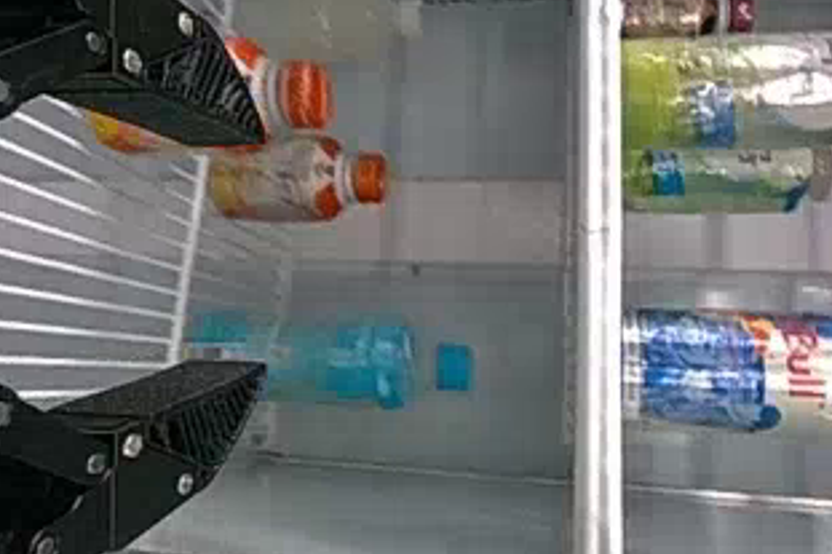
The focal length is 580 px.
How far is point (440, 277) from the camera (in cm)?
57.1
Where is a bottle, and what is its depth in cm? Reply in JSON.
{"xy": [290, 183], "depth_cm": 42.4}
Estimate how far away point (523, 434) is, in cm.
52.4
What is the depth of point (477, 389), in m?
0.541
